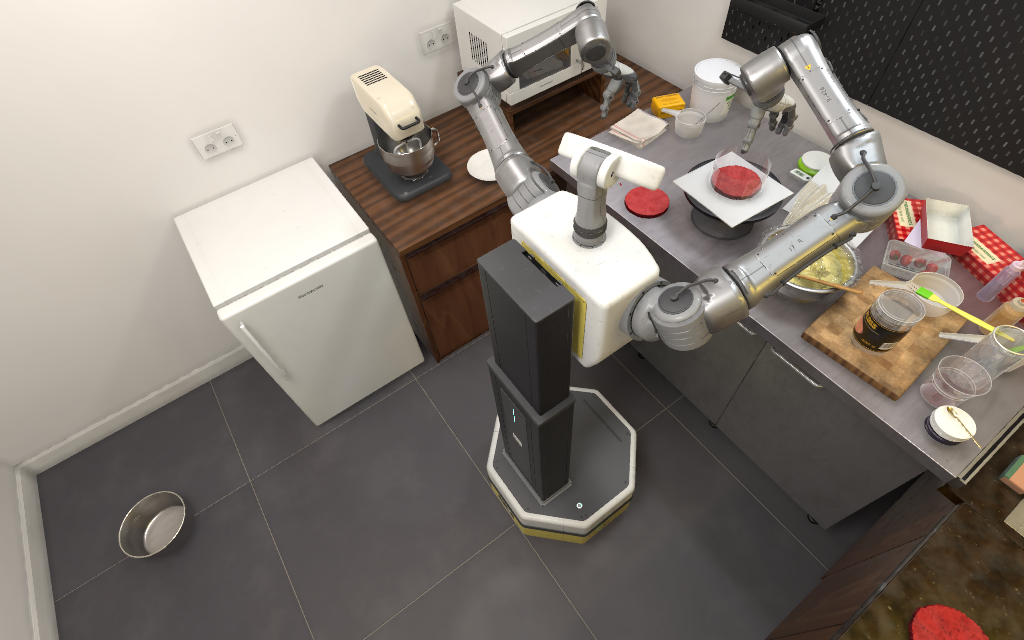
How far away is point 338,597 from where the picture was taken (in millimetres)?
1882

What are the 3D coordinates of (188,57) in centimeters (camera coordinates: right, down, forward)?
(-100.7, -81.7, 160.0)

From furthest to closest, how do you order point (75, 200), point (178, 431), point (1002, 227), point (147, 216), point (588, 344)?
point (178, 431)
point (147, 216)
point (75, 200)
point (1002, 227)
point (588, 344)

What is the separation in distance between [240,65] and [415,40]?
2.119ft

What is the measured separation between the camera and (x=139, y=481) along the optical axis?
2.195 m

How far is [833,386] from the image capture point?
4.375 ft

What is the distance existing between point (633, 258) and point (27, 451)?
2.635m

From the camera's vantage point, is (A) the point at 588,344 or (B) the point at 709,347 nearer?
(A) the point at 588,344

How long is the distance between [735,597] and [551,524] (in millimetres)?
705

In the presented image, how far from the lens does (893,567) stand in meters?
1.277

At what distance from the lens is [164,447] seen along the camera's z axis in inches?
89.75

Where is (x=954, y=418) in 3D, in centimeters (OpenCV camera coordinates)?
(103.0, 22.9, 119.7)

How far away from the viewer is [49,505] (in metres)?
2.160

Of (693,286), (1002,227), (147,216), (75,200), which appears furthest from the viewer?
(147,216)

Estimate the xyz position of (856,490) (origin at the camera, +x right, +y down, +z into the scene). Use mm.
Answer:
(1048, 519, 1564)

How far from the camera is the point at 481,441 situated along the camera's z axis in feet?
7.206

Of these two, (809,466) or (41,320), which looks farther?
(41,320)

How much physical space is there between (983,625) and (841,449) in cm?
53.6

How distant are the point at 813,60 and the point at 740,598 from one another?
1.693m

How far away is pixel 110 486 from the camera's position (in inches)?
86.24

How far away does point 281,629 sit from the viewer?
183.5 cm

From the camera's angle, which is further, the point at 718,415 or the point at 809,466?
the point at 718,415

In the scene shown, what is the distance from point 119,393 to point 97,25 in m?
1.502
